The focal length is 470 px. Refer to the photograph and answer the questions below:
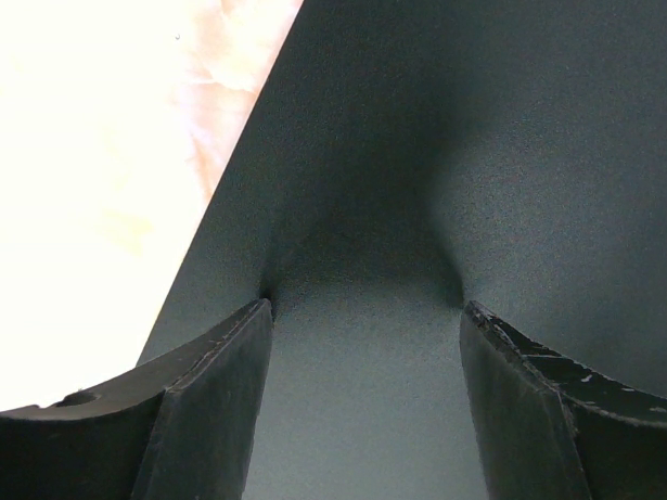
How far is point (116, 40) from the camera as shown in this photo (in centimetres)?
11.9

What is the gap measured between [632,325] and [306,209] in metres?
0.117

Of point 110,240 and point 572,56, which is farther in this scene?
point 110,240

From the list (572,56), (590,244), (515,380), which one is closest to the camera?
(515,380)

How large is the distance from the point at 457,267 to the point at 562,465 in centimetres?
8.1

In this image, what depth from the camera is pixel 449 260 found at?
0.143 meters

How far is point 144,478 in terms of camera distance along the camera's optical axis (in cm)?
6.7

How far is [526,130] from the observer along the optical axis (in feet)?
0.418

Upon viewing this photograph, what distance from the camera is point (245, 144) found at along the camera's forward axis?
13.0 centimetres

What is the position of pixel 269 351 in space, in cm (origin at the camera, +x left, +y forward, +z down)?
(2.0, 14.9, 3.2)

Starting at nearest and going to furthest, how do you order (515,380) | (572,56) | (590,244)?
(515,380)
(572,56)
(590,244)

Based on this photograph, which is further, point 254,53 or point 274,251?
point 274,251

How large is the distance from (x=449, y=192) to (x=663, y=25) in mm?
70

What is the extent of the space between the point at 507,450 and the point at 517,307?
0.208 ft

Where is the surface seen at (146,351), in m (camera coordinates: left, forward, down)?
(0.061, 0.157, 0.033)

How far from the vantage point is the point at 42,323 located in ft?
0.501

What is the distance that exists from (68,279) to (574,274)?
0.516ft

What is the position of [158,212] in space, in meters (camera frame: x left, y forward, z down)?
(0.050, 0.138, -0.011)

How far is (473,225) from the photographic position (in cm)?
13.9

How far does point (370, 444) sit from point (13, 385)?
0.125m

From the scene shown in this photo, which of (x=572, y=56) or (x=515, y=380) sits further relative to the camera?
(x=572, y=56)

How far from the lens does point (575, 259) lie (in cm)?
14.3

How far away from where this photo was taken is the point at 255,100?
0.125 meters
